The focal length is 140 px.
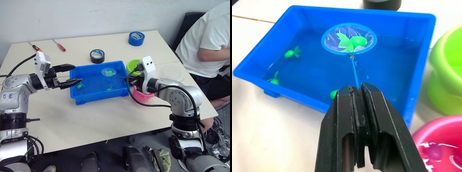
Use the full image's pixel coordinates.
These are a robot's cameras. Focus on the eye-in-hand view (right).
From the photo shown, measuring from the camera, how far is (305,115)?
0.246 metres

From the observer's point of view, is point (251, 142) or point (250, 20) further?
point (250, 20)

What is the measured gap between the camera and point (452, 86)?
144 mm

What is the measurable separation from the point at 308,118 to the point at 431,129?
184 mm

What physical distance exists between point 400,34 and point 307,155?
0.253m

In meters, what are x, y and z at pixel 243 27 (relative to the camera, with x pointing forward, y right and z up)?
(0.444, -0.332, 0.184)

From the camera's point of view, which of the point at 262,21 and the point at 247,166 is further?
the point at 262,21

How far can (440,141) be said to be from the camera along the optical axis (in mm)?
170

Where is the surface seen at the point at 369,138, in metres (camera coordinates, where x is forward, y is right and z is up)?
(0.062, 0.010, -0.024)

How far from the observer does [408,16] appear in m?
0.216

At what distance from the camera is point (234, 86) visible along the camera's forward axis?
1.045 ft

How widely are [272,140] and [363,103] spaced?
0.773ft

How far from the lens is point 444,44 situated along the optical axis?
0.543ft

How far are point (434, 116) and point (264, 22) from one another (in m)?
0.506

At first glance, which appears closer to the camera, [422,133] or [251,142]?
[422,133]

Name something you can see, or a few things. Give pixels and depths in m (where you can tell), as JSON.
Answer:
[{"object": "pink fish", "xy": [434, 152], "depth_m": 0.170}, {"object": "net", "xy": [349, 38]}]

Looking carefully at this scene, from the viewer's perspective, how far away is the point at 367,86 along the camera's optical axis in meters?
0.083

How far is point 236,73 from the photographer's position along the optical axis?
25.6 cm
